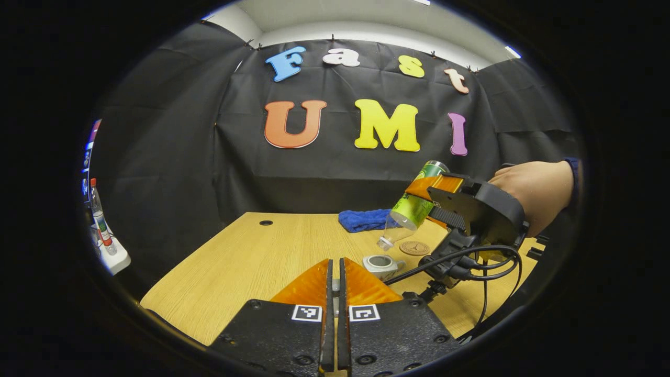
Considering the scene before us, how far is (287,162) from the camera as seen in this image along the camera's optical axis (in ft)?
2.356

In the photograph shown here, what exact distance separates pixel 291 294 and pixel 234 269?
0.281 m

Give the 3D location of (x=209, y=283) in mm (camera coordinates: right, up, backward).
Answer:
(-233, -191, -200)

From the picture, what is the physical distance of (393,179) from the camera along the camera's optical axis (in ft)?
2.418

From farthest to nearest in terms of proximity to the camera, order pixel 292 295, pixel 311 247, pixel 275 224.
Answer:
1. pixel 275 224
2. pixel 311 247
3. pixel 292 295

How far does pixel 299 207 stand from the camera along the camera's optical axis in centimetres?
74.4

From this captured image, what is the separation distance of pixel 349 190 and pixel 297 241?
374 mm

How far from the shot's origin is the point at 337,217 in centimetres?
70.9

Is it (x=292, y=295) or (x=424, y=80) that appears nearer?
(x=292, y=295)

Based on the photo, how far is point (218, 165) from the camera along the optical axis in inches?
26.65

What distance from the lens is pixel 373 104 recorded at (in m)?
0.715

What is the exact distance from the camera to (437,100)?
28.00 inches

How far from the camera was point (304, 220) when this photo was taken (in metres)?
0.654

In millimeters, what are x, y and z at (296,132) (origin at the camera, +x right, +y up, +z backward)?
(-175, 318, -716)

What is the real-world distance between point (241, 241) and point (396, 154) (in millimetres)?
744

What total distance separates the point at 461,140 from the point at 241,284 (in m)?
1.154

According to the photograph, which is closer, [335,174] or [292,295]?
[292,295]
